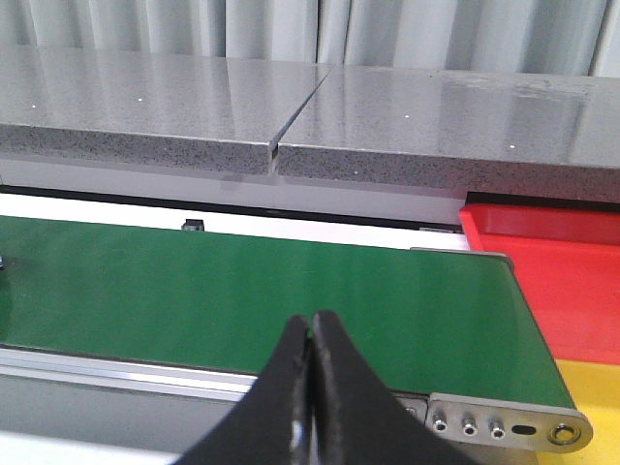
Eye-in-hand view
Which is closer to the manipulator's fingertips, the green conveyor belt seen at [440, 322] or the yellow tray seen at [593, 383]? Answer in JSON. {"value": "green conveyor belt"}
